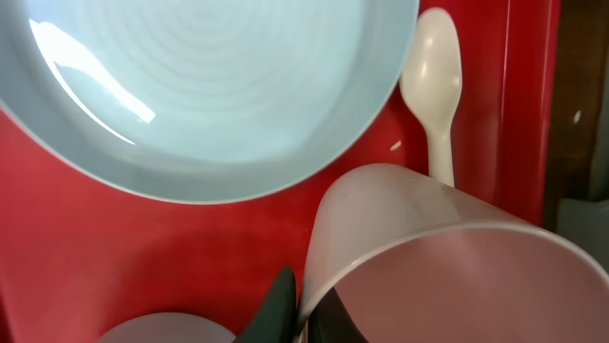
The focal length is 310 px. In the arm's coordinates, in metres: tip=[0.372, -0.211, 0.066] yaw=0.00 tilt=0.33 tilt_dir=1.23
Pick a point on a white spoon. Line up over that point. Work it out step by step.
White spoon: pixel (430, 80)
Going straight down, the gripper lands at: (288, 217)
Gap right in the picture ≈ 0.068 m
Gap up in the picture ≈ 0.071 m
Picture right, in the arm's axes = (cos(yaw), sin(yaw)) = (cos(0.00), sin(0.00)) = (1.000, 0.000)
Picture up, in the arm's axes = (-sin(yaw), cos(yaw)) = (0.000, 1.000)
Move = gap right × picture right + gap up × picture up = 0.068 × (1.000, 0.000) + 0.071 × (0.000, 1.000) = (0.068, 0.071) m
New position = tip + move = (0.372, -0.211) + (0.068, 0.071) = (0.440, -0.140) m
Distance to move = √(0.068² + 0.071²) = 0.098 m
Lined up before the move (within 0.02 m)? 0.098 ≥ 0.02, so no
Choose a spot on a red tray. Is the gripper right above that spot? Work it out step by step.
Red tray: pixel (115, 256)
Going straight down, the gripper lands at: (288, 217)
Gap right in the picture ≈ -0.089 m
Gap up in the picture ≈ -0.019 m
Picture right, in the arm's axes = (cos(yaw), sin(yaw)) = (cos(0.00), sin(0.00)) = (1.000, 0.000)
Picture up, in the arm's axes = (-sin(yaw), cos(yaw)) = (0.000, 1.000)
Move = gap right × picture right + gap up × picture up = -0.089 × (1.000, 0.000) + (-0.019) × (0.000, 1.000) = (-0.089, -0.019) m
New position = tip + move = (0.372, -0.211) + (-0.089, -0.019) = (0.283, -0.230) m
Distance to move = √((-0.089)² + (-0.019)²) = 0.091 m
Lined up (within 0.02 m)? 0.091 ≥ 0.02, so no
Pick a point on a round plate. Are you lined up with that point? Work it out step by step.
Round plate: pixel (200, 99)
Going straight down, the gripper lands at: (288, 217)
Gap right in the picture ≈ -0.043 m
Gap up in the picture ≈ 0.060 m
Picture right, in the arm's axes = (cos(yaw), sin(yaw)) = (cos(0.00), sin(0.00)) = (1.000, 0.000)
Picture up, in the arm's axes = (-sin(yaw), cos(yaw)) = (0.000, 1.000)
Move = gap right × picture right + gap up × picture up = -0.043 × (1.000, 0.000) + 0.060 × (0.000, 1.000) = (-0.043, 0.060) m
New position = tip + move = (0.372, -0.211) + (-0.043, 0.060) = (0.329, -0.151) m
Distance to move = √((-0.043)² + 0.060²) = 0.074 m
Lined up (within 0.02 m)? 0.074 ≥ 0.02, so no
